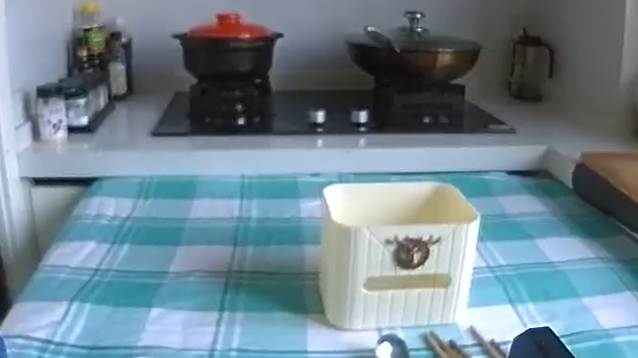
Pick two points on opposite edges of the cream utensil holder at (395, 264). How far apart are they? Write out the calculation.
Physical span ~ 16.3 cm
Opposite edges: (320, 255), (473, 255)
Span in the image = 473 - 320 = 153 px
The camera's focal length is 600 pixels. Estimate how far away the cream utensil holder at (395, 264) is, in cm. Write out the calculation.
Distance = focal length * physical span / span in the image = 600 * 16.3 / 153 = 63.9 cm
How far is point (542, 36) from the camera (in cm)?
147.1
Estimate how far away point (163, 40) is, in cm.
157.0
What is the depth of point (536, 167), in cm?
107.5
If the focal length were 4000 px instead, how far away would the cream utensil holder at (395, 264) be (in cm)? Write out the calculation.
Distance = focal length * physical span / span in the image = 4000 * 16.3 / 153 = 426.1 cm
